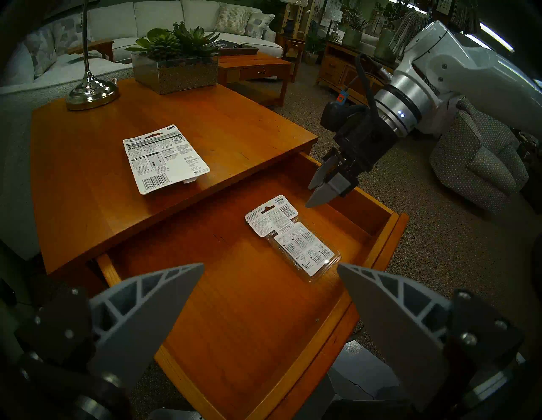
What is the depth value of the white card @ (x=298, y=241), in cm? Looks like 36.8 centimeters.
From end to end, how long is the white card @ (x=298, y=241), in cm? I make the white card @ (x=298, y=241) about 8.9 centimeters.
